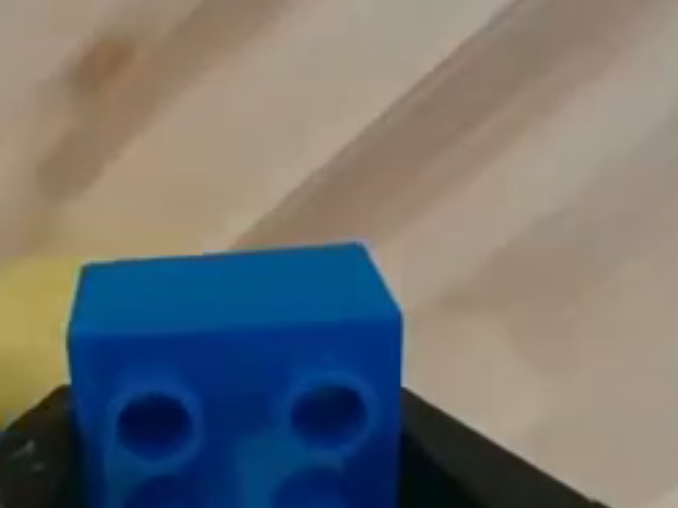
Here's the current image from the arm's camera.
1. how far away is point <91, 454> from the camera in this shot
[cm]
Estimated at 8.2 centimetres.
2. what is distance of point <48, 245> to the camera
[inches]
I'd estimate 8.4 inches.
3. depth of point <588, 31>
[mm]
Close to 223 millimetres.
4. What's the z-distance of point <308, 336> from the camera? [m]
Looks like 0.079 metres.
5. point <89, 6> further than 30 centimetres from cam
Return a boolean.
False
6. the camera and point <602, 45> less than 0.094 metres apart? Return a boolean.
False
